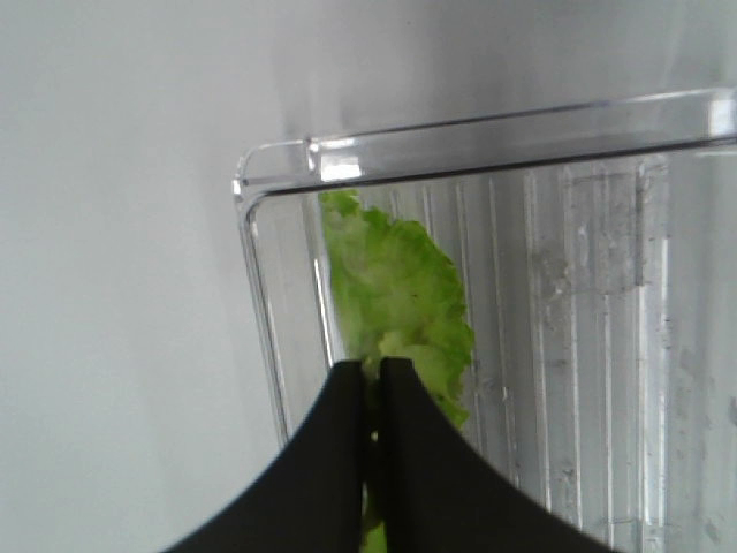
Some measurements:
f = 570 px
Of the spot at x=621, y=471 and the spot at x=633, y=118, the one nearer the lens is the spot at x=633, y=118.
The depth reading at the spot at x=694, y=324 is 195mm.
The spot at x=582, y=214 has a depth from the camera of 189mm.
